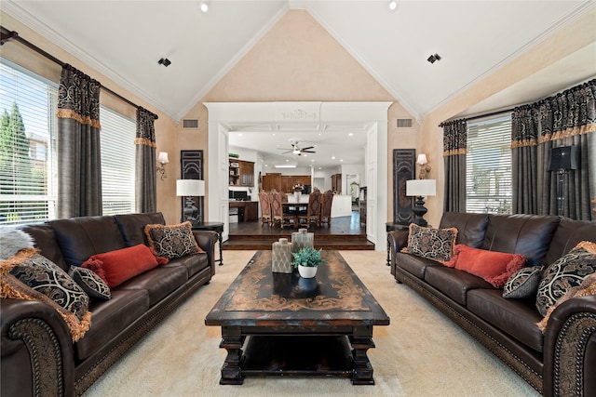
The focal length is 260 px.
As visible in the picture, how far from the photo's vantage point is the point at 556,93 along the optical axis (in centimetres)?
340

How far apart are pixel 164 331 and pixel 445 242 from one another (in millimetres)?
3009

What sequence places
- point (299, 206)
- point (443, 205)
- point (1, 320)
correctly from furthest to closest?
1. point (299, 206)
2. point (443, 205)
3. point (1, 320)

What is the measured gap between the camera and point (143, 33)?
3430mm

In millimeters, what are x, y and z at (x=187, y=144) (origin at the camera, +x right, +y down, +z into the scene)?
(-2331, -1141, 5418)

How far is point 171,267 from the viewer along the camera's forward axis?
2.56 m

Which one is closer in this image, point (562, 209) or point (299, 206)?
point (562, 209)

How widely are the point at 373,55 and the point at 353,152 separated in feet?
18.6

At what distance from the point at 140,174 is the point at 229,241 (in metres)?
2.34

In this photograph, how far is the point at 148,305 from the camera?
200 cm

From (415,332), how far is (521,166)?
3.11 metres

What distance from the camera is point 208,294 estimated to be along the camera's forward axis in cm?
301

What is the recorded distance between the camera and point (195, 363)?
5.84 ft

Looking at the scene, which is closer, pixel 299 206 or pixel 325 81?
pixel 325 81

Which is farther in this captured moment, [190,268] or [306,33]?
[306,33]

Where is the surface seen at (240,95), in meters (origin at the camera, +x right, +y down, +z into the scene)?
(-1.18, -2.12, 5.27)

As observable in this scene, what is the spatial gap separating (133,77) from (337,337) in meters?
4.48

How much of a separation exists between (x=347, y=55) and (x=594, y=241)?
470 centimetres

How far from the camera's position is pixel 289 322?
150 cm

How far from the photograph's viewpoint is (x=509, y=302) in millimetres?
1714

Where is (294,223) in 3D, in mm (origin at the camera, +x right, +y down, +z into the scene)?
(-95, 732, 7465)

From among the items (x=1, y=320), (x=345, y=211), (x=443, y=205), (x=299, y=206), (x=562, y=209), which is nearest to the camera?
(x=1, y=320)

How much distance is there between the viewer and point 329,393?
1.50 metres
